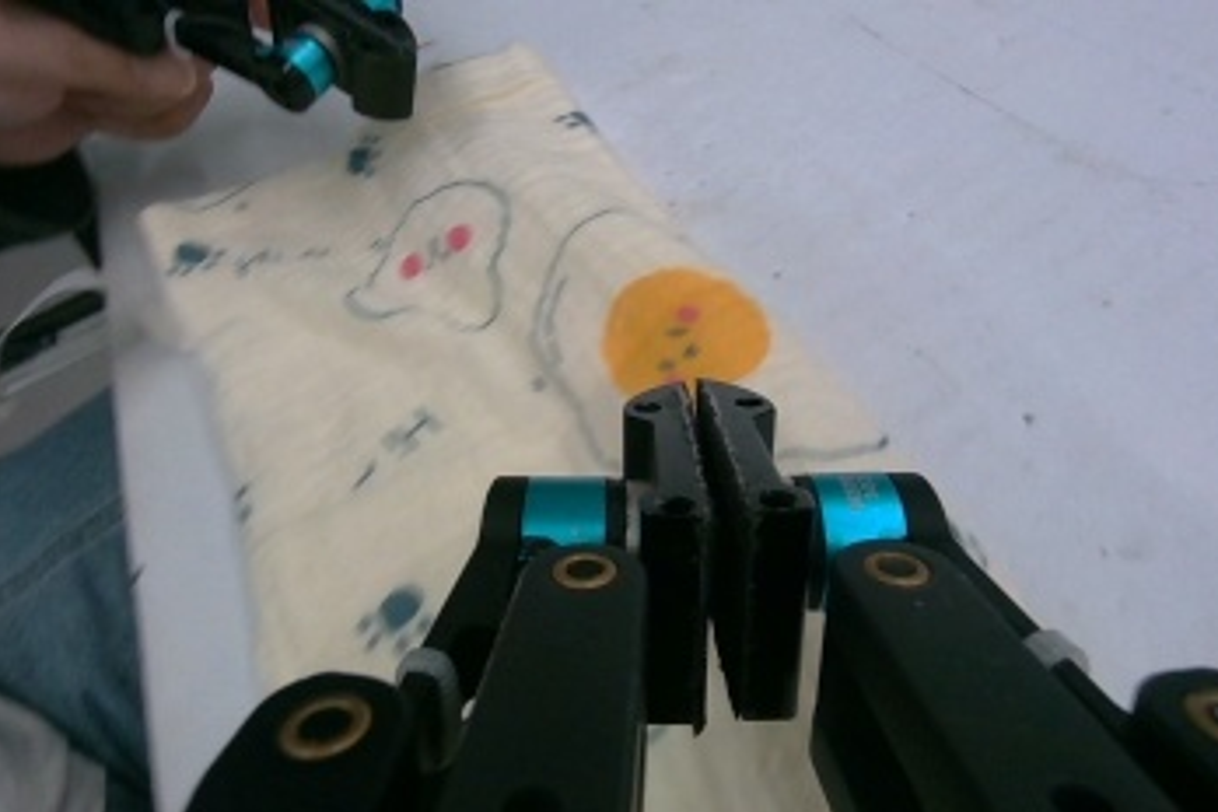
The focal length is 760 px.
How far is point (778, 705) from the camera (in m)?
0.08
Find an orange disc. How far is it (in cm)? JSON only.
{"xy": [684, 330], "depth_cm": 18.8}
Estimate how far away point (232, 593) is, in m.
0.18
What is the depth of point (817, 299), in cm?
18.6
